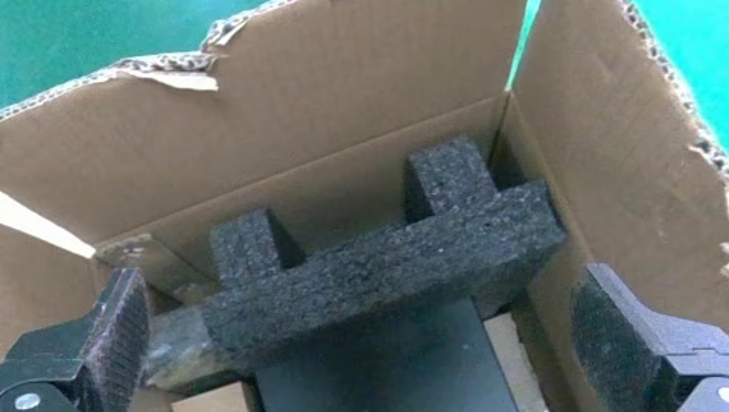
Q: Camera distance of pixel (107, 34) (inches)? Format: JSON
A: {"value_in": 19.0}
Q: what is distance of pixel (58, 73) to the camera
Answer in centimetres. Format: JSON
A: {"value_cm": 47.7}
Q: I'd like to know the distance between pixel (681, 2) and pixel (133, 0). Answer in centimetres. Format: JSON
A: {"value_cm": 38.2}
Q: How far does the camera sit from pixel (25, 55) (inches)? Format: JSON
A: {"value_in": 18.9}
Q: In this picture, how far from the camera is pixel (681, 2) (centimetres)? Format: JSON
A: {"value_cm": 46.6}
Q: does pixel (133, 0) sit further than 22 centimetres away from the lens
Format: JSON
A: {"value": true}
